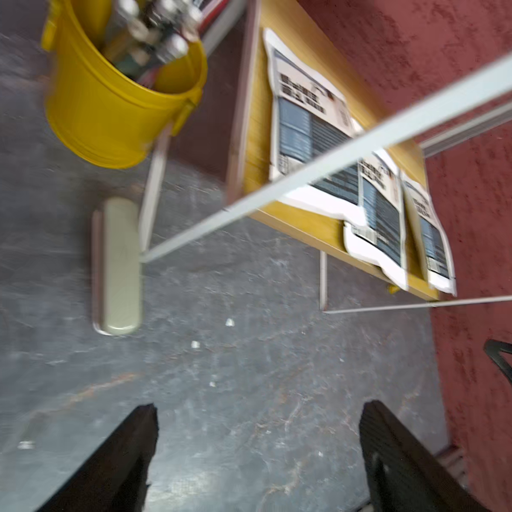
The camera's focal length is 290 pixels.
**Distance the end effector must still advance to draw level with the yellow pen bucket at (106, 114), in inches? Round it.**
About 7 inches.

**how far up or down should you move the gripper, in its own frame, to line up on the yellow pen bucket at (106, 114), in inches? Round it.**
3 inches up.

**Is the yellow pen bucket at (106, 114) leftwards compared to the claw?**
Yep.

